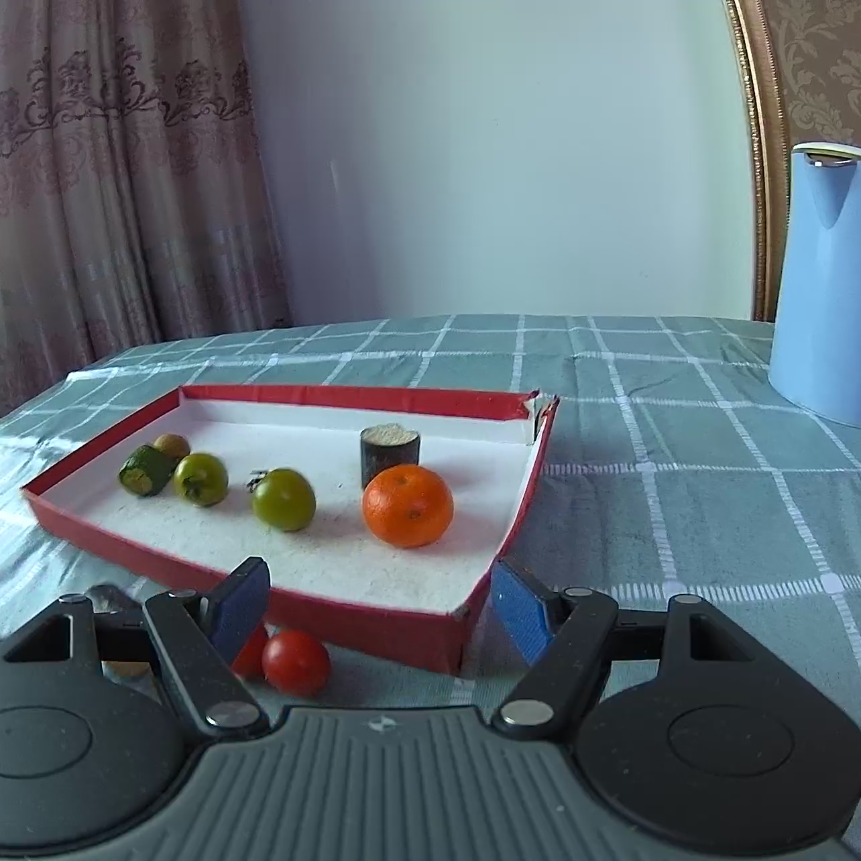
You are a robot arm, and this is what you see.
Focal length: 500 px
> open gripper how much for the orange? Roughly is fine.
0.05 m.
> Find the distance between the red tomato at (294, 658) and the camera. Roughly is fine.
0.17 m.
